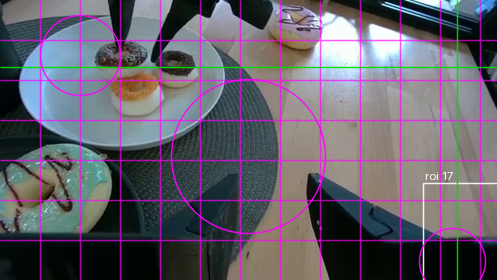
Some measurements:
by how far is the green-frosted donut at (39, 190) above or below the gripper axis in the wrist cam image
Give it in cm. down by 3.7
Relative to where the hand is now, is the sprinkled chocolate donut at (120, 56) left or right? left
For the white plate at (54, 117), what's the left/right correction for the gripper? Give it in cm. left by 19.2
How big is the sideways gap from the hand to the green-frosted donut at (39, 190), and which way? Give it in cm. left by 16.1
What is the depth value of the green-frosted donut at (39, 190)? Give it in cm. 17.6
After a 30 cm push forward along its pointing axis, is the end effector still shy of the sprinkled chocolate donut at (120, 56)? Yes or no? No
